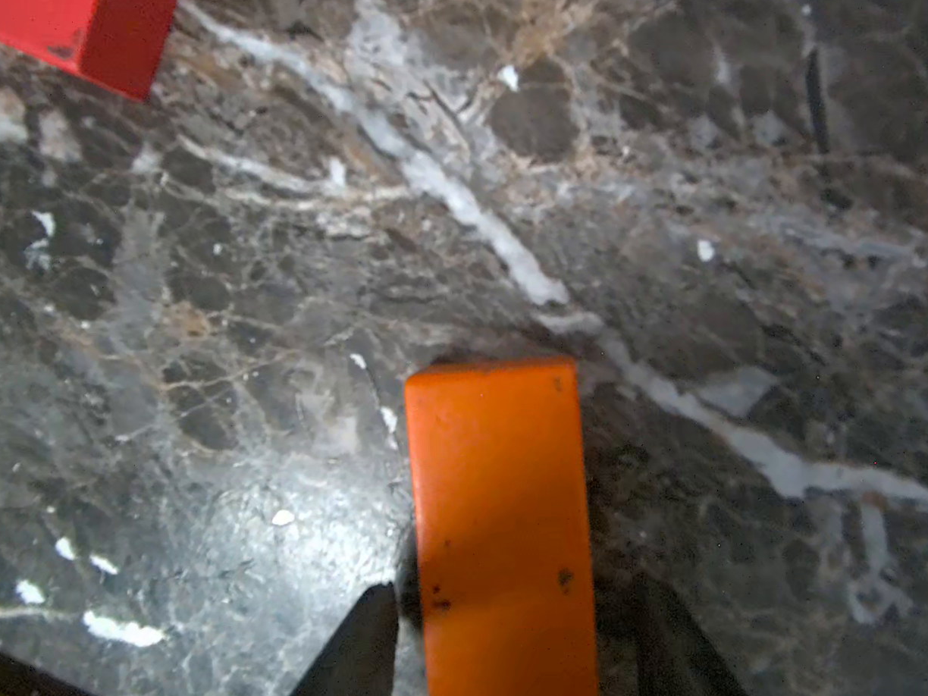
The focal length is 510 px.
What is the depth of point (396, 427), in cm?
10.0
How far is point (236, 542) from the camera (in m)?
0.105
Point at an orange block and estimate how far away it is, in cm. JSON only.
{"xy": [507, 588], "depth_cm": 8.4}
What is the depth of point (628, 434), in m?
0.096
